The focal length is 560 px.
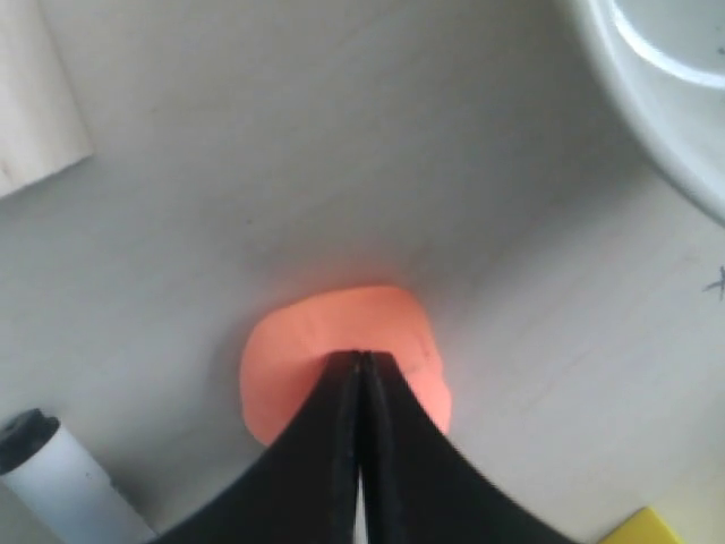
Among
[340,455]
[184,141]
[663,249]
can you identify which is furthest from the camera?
[663,249]

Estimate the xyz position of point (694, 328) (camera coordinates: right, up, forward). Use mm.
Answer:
(83, -20, 140)

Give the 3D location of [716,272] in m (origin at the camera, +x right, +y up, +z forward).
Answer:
(0.086, -0.006, 0.135)

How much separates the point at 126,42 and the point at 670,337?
13.9 cm

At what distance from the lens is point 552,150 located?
121 mm

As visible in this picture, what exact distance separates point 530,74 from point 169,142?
74mm

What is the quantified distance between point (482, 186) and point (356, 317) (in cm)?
4.0

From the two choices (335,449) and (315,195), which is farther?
(315,195)

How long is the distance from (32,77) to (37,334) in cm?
5.6

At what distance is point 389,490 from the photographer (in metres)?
0.07

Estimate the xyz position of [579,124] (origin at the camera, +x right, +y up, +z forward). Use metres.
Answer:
(0.047, 0.026, 0.120)

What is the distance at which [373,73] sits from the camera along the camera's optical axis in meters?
0.11

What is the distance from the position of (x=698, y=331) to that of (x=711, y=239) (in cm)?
2.4

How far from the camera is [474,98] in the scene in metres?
0.12

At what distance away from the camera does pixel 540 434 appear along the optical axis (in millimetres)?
145

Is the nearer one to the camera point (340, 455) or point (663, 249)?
point (340, 455)

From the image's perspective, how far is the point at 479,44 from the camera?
11.2 centimetres

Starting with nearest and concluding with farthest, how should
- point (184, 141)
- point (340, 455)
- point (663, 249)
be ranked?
1. point (340, 455)
2. point (184, 141)
3. point (663, 249)

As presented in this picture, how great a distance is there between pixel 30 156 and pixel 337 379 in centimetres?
6.2

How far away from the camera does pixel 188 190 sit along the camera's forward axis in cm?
11.5

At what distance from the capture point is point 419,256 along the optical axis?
0.12 meters

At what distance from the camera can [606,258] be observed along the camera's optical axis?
0.430ft

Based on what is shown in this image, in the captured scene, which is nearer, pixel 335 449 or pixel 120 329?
pixel 335 449
